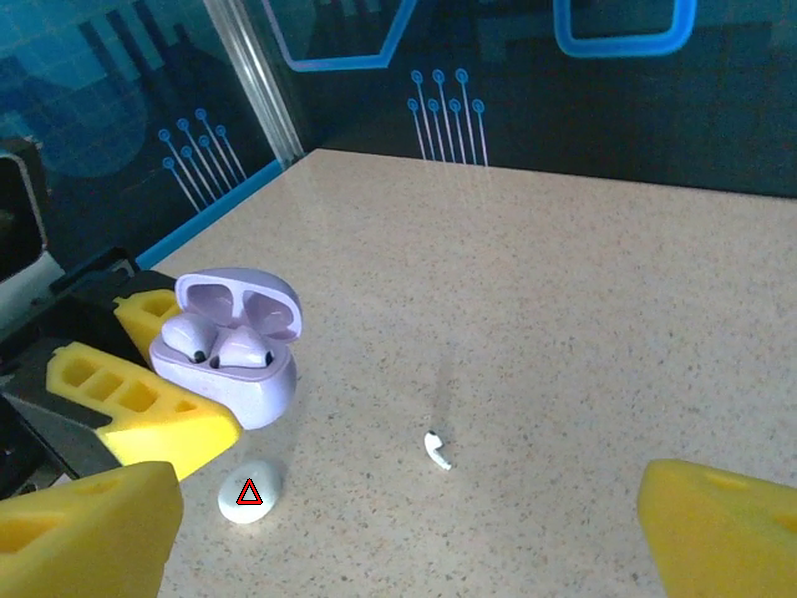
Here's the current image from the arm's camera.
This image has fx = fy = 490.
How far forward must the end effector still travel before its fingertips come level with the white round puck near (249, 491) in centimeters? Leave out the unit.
20.1
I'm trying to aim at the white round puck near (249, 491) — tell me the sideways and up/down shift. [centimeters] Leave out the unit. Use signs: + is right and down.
(-11.8, +22.1)
